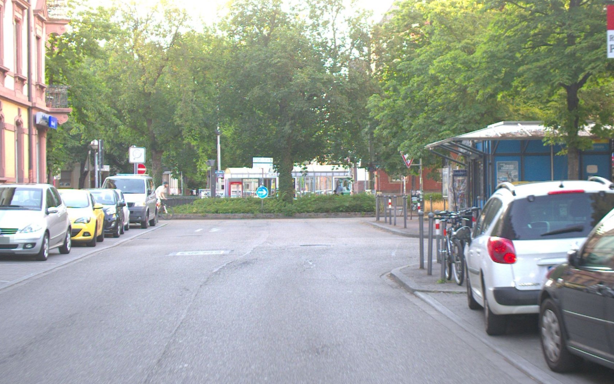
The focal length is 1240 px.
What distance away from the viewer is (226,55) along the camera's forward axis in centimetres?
6538

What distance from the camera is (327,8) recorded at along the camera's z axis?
63688 millimetres

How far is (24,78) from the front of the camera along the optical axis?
44.5 meters

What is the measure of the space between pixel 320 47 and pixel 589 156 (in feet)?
103

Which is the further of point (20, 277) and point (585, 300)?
point (20, 277)

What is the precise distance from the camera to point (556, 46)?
3410 centimetres

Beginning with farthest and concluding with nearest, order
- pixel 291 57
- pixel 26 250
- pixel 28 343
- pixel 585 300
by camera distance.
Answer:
pixel 291 57 > pixel 26 250 > pixel 28 343 > pixel 585 300

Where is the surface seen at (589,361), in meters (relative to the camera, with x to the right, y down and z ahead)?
(2.13, 1.27, 9.39)

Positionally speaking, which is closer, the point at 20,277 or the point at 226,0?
the point at 20,277

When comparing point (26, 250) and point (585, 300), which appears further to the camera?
point (26, 250)

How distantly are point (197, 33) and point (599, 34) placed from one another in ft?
102

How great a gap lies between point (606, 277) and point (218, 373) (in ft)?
10.6

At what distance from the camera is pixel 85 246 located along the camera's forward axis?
31.4 meters

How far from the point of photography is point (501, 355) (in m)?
11.4

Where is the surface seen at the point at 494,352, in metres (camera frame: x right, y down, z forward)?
(1.77, 1.50, 11.73)

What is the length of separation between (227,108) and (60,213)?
38813 millimetres

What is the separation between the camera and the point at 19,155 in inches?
1716

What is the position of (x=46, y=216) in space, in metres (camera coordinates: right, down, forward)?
(-5.33, 0.50, 25.37)

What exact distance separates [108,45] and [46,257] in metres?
30.4

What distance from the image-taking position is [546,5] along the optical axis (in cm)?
3176

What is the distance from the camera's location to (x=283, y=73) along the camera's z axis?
60.7 meters

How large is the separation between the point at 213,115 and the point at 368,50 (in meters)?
8.56

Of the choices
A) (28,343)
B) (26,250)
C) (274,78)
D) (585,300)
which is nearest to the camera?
(585,300)
